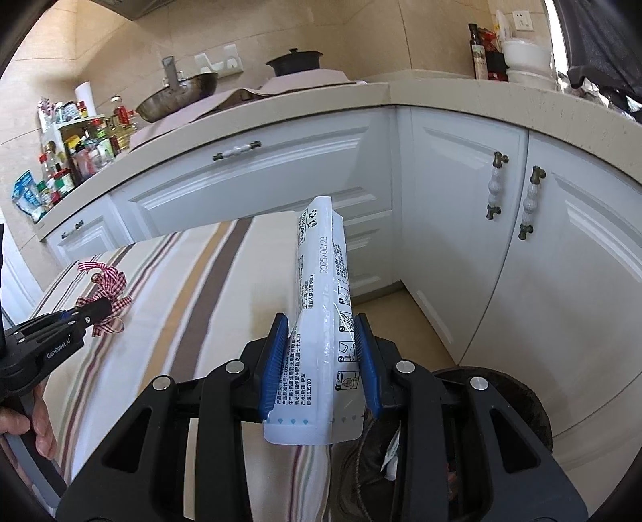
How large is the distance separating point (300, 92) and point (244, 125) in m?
0.15

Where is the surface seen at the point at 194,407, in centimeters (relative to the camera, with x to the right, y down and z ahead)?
(-4.0, 4.7, 6.1)

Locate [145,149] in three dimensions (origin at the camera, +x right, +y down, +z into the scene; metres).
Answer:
(-0.423, -0.261, 0.439)

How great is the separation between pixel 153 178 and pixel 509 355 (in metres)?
0.92

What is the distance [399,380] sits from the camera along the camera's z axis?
7.1 centimetres

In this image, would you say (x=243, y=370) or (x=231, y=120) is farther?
(x=231, y=120)

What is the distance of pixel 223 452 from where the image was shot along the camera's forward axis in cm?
4.1

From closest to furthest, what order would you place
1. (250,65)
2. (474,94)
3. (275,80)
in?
(474,94) < (275,80) < (250,65)

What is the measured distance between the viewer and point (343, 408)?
0.09 m

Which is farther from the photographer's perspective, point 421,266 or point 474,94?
point 421,266

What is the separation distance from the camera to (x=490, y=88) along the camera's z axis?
0.23 meters

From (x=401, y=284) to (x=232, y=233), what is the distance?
2.515 feet

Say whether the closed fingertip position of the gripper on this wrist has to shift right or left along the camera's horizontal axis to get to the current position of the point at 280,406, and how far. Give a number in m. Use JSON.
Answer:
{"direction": "left", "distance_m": 0.018}

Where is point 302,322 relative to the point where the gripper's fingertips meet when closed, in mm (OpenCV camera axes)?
(-9, -10, -27)

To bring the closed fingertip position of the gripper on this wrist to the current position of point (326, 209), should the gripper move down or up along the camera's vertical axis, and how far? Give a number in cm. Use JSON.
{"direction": "up", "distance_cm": 6.5}

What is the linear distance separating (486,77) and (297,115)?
0.61 metres

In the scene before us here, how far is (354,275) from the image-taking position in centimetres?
85.4

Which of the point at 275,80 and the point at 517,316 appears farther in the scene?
the point at 275,80

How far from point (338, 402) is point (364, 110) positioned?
2.064 ft

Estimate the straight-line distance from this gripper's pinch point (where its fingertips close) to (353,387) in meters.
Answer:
0.04

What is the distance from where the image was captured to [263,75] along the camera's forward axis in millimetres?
836

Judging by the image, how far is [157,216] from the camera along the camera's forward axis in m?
0.56

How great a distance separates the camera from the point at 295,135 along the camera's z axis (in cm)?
54.0

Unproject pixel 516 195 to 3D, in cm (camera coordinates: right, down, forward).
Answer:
(30.6, -10.0, 29.1)

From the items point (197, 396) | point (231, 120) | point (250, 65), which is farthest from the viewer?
point (250, 65)

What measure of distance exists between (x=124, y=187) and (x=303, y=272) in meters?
0.66

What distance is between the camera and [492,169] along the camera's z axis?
1.069 ft
